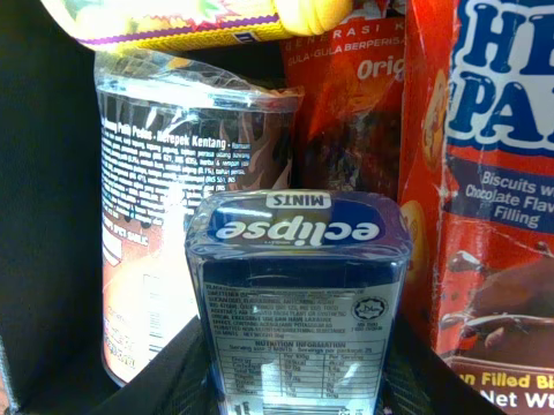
Tell me the distance from the viewpoint to pixel (471, 78). Answer in centimetres.
7.4 cm.
Tell me the distance from the viewpoint to pixel (55, 344). Answer in centimetres.
14.6 cm.
Tell me the distance from the viewpoint to pixel (275, 330). Answer in centimetres.
7.1 cm.
Tell me the distance from the viewpoint to pixel (203, 362). Answer in centimetres.
7.9 cm.
Tell me the distance from the viewpoint to pixel (523, 355). Answer in centimetres.
8.4 cm.
Tell me the distance from the viewpoint to pixel (128, 242). Answer in centimetres.
11.3 cm.
